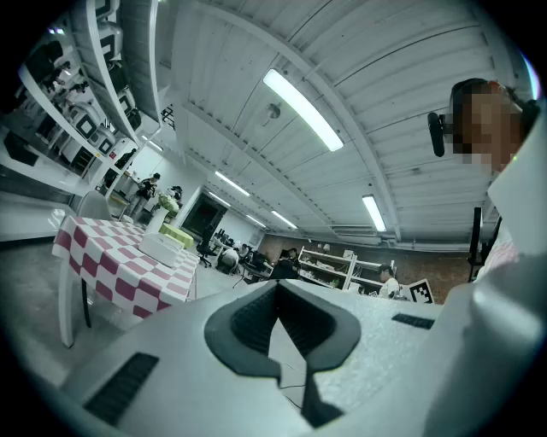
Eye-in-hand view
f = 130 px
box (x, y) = (160, 247)
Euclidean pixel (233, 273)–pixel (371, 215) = 14.7 feet
